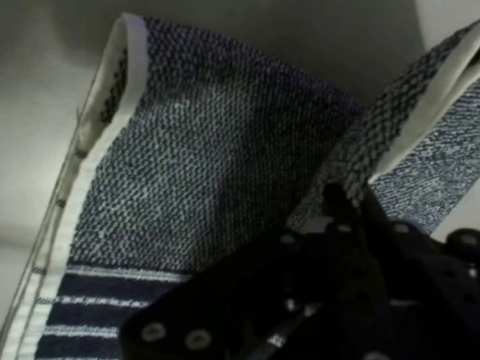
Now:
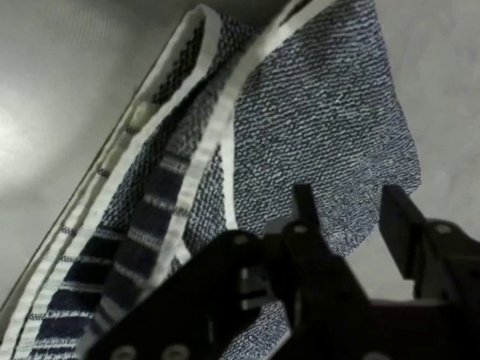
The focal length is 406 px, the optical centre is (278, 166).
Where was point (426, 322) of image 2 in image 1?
on the gripper
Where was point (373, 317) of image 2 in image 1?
on the gripper
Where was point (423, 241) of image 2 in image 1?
on the gripper
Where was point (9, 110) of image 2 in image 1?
out of view
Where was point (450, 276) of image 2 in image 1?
on the gripper
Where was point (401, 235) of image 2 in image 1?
on the gripper
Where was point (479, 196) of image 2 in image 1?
out of view
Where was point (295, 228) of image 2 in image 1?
on the gripper
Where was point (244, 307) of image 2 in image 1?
on the gripper
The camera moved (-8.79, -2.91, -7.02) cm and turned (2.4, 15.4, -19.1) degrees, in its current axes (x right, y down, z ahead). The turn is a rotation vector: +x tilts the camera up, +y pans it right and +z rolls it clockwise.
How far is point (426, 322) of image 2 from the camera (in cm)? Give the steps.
Match in image 1: it moves with the camera, so can't triangulate
Estimated depth ≈ 9.0 cm
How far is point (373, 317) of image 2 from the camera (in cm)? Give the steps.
Match in image 1: it moves with the camera, so can't triangulate
Estimated depth ≈ 8.0 cm
